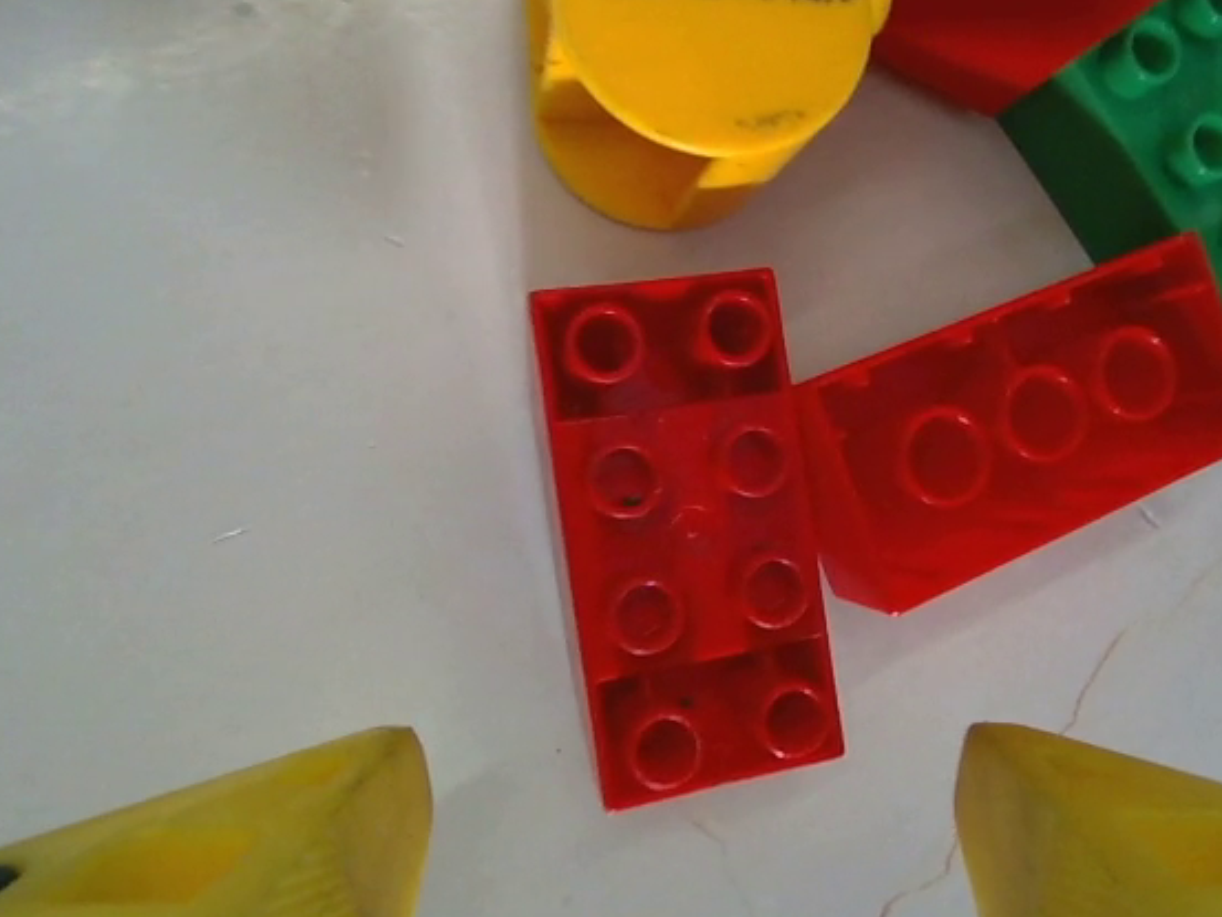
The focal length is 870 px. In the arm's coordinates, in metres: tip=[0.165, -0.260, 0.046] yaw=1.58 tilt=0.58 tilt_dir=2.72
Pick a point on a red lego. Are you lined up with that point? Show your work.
Red lego: at (973, 443)
Spot straight below the gripper: (669, 746)
Gap right in the image ≈ 0.041 m
Gap up in the image ≈ 0.037 m
Image right, in the arm's axes = (cos(yaw), sin(yaw)) = (cos(1.58), sin(1.58)) = (-0.009, 1.000)
Image up, in the arm's axes = (-sin(yaw), cos(yaw)) = (-1.000, -0.009)
Move = gap right × image right + gap up × image up = 0.041 × (-0.009, 1.000) + 0.037 × (-1.000, -0.009) = (-0.037, 0.041) m
Target = tip + move = (0.165, -0.260) + (-0.037, 0.041) = (0.128, -0.219) m
Length of the move = √((-0.037)² + 0.041²) = 0.055 m
Lined up (within 0.02 m)? 0.055 ≥ 0.02, so no
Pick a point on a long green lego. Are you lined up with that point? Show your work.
Long green lego: at (1178, 129)
Spot straight below the gripper: (669, 746)
Gap right in the image ≈ 0.078 m
Gap up in the image ≈ 0.082 m
Image right, in the arm's axes = (cos(yaw), sin(yaw)) = (cos(1.58), sin(1.58)) = (-0.009, 1.000)
Image up, in the arm's axes = (-sin(yaw), cos(yaw)) = (-1.000, -0.009)
Move = gap right × image right + gap up × image up = 0.078 × (-0.009, 1.000) + 0.082 × (-1.000, -0.009) = (-0.083, 0.077) m
Target = tip + move = (0.165, -0.260) + (-0.083, 0.077) = (0.082, -0.183) m
Length of the move = √((-0.083)² + 0.077²) = 0.113 m
Lined up (within 0.02 m)? 0.113 ≥ 0.02, so no
